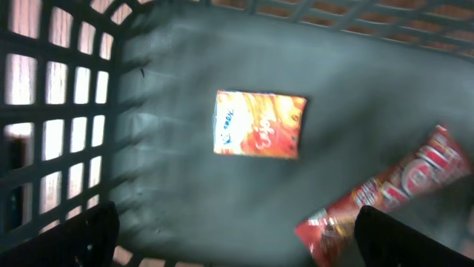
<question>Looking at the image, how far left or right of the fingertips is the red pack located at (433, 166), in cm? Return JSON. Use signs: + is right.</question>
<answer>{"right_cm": 18.1}</answer>
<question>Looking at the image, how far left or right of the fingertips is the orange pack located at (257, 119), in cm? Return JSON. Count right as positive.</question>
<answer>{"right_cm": 1.5}</answer>
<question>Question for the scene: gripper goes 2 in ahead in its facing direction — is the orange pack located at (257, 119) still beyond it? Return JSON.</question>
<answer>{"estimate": true}</answer>
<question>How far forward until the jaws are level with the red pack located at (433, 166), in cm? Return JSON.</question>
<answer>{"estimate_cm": 11.4}</answer>
